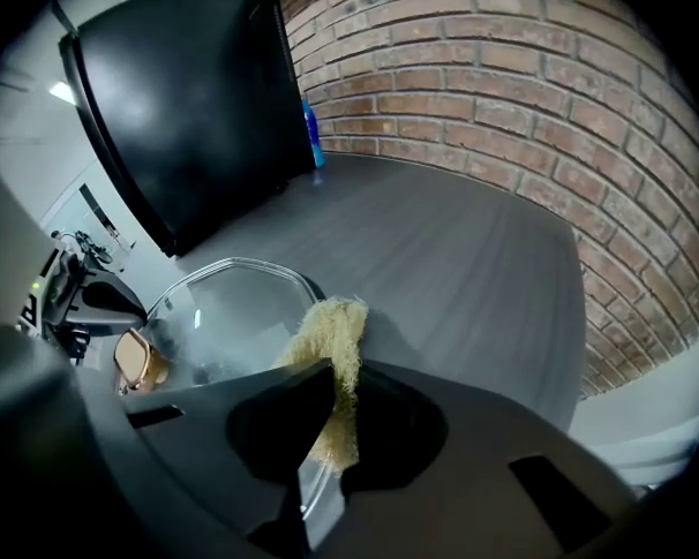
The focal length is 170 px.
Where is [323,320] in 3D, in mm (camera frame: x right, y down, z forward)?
(-19, 30, 123)

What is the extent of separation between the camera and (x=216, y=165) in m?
0.226

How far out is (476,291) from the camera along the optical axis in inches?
6.01

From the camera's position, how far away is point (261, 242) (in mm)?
243

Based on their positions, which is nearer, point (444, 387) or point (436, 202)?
point (444, 387)

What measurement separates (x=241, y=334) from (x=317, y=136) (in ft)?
1.630

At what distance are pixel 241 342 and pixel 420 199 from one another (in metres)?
0.322

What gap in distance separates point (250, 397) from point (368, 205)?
0.281 metres

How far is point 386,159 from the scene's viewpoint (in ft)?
1.413

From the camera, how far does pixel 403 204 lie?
26.2 cm

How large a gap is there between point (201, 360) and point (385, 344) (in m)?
0.180

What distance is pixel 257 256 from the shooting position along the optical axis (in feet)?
0.732

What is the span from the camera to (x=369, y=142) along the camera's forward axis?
433mm

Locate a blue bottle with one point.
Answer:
(314, 136)

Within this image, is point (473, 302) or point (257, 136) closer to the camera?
point (473, 302)

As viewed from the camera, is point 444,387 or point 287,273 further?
point 287,273

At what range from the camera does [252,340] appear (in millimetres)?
146

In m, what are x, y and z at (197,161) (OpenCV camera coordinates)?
(-0.259, -0.200, 0.199)
